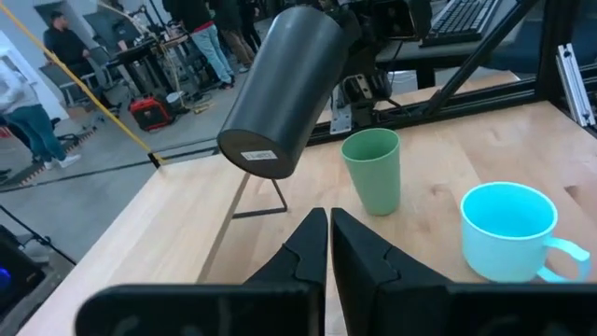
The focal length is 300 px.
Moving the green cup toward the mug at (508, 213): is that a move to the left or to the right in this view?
Right

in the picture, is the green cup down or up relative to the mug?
Up

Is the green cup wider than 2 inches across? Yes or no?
Yes

